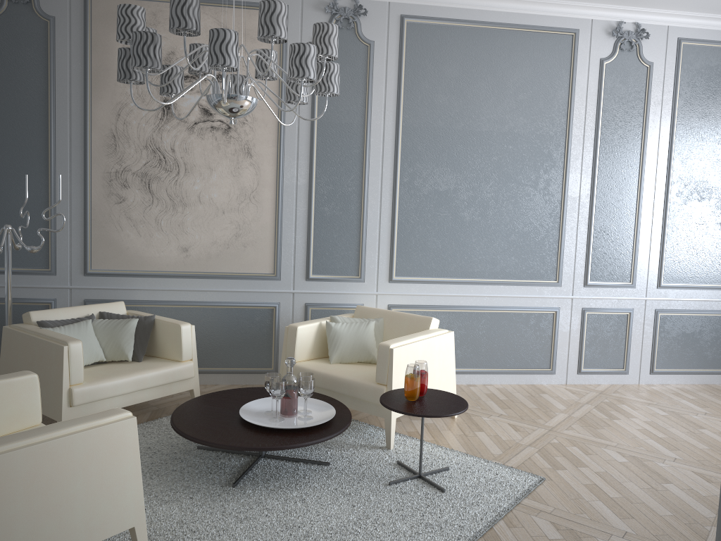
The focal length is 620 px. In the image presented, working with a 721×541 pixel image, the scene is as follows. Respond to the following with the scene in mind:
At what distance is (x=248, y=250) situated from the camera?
14.0 ft

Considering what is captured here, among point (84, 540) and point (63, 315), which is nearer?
point (84, 540)

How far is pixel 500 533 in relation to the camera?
2.50 m

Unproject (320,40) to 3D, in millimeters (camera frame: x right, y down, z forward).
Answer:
(-174, -942, 2686)

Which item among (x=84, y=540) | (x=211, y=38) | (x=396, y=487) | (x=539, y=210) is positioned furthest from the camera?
(x=539, y=210)

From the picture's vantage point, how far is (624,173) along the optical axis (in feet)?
15.1

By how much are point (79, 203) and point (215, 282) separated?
1012 mm

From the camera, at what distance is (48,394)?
3.13m

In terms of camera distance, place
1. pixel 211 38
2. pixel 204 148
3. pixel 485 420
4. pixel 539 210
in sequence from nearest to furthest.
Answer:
pixel 211 38, pixel 485 420, pixel 204 148, pixel 539 210

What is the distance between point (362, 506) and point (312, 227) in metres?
2.11

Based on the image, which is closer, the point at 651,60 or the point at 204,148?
the point at 204,148

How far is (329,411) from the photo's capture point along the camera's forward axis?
311 centimetres

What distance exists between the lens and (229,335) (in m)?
4.31

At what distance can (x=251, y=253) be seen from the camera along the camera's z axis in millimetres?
4279

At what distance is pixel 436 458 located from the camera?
318 centimetres

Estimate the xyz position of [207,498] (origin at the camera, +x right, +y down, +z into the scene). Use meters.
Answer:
(-0.65, 1.02, 2.67)

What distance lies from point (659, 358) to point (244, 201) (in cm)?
332

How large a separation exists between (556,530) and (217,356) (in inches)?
100

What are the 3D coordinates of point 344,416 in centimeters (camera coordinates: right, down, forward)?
(-8, 78, 309)

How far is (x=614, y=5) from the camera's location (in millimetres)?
4381

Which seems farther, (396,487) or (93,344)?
(93,344)

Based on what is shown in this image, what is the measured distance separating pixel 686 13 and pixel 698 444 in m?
2.98

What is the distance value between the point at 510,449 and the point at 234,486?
4.89 feet
